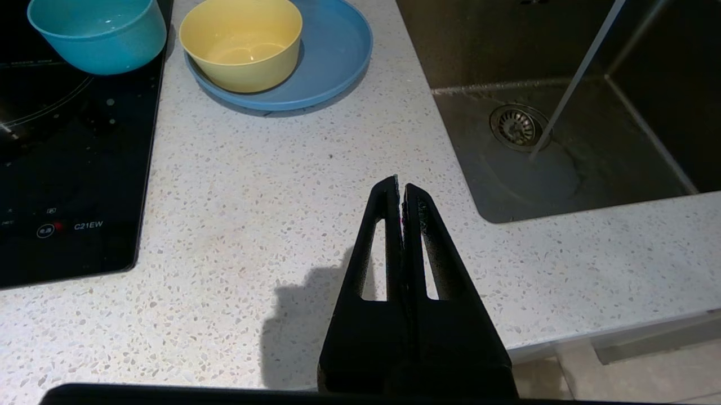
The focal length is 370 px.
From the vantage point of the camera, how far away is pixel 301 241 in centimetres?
29.6

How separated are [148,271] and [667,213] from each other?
45.4 cm

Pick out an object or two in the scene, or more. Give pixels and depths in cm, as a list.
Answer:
- black cooktop (68, 169): 31.6 cm

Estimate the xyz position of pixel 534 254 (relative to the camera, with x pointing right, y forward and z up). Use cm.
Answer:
(14.3, 30.1, -3.8)

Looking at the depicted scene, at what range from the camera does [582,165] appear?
0.62 m

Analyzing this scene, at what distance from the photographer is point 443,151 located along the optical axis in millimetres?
349

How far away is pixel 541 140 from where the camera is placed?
2.067 ft

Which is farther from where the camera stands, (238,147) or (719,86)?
(719,86)

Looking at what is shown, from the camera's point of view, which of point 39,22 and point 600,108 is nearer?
point 39,22

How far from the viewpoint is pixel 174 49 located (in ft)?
1.31

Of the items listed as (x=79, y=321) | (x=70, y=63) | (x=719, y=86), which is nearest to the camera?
(x=79, y=321)

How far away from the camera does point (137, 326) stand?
0.26m

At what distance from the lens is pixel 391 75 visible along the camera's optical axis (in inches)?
15.62

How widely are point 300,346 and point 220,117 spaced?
0.767ft

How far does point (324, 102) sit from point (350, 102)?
2.7cm

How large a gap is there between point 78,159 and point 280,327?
9.63 inches

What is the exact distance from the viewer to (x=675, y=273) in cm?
29.7

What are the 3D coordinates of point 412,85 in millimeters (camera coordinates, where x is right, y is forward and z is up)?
(54, 391, 134)
